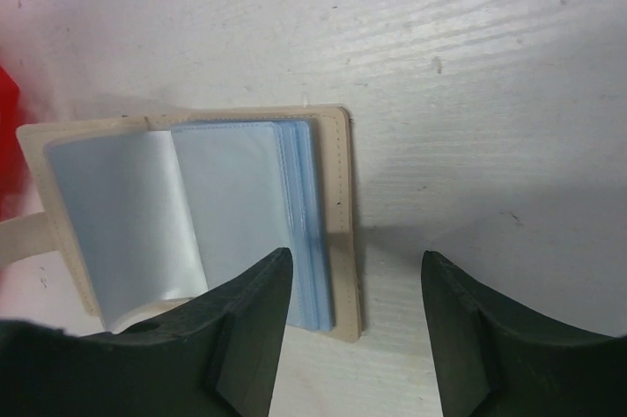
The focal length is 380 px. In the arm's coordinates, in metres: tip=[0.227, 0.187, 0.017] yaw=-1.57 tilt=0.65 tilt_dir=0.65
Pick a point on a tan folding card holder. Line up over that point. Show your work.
Tan folding card holder: at (38, 233)
Going straight down, the gripper lands at: (369, 243)
Error right in the image ~ -0.162 m
Error up in the image ~ -0.009 m, ignoring height (the point only appears above the landing spot because of the viewpoint)
Image right, in the arm's axes = (cos(yaw), sin(yaw)) = (cos(-1.57), sin(-1.57)) = (0.001, -1.000)
Image up, in the arm's axes = (-sin(yaw), cos(yaw)) = (1.000, 0.001)
Move = error right * image right + error up * image up = -0.162 * (0.001, -1.000) + (-0.009) * (1.000, 0.001) = (-0.009, 0.162) m
New position = tip + move = (0.227, 0.187) + (-0.009, 0.162) = (0.218, 0.349) m
Length of the move = sqrt((-0.009)**2 + 0.162**2) = 0.162 m
Already lined up (within 0.02 m)? 0.162 >= 0.02, so no
